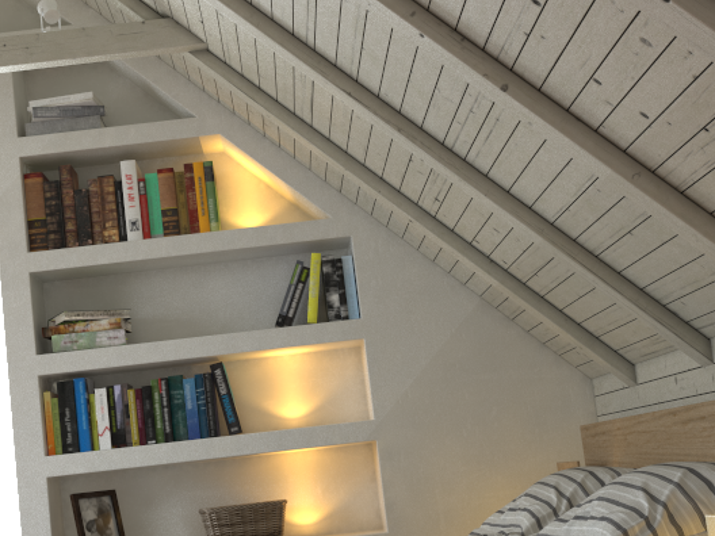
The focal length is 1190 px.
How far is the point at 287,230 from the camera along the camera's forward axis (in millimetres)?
3810

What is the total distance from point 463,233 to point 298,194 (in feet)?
2.47

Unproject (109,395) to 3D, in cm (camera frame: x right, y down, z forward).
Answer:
(-79, 41, 373)

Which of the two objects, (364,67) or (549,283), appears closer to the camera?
(364,67)

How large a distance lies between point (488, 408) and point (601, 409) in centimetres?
34

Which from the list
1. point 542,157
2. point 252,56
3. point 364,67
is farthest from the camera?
point 252,56

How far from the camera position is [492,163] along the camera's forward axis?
2646mm

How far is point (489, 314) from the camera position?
12.4 feet

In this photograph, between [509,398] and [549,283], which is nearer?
[549,283]

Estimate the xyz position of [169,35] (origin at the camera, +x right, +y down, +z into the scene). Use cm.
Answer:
(-53, -65, 335)

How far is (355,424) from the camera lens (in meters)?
3.71

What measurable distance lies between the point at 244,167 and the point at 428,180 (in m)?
1.13

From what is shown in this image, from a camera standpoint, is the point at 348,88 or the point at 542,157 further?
the point at 348,88

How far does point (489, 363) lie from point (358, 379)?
451mm

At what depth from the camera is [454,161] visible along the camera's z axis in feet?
9.02

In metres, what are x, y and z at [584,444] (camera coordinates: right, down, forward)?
(0.66, 0.52, 3.51)

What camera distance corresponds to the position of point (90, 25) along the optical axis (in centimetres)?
390

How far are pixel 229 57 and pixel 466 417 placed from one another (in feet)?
4.35

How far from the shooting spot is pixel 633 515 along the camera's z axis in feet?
6.63

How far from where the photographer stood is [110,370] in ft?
12.4

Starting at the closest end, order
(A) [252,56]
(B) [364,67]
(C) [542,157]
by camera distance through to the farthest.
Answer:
(C) [542,157]
(B) [364,67]
(A) [252,56]

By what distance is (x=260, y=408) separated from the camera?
12.8 ft

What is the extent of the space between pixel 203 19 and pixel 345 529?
170 cm
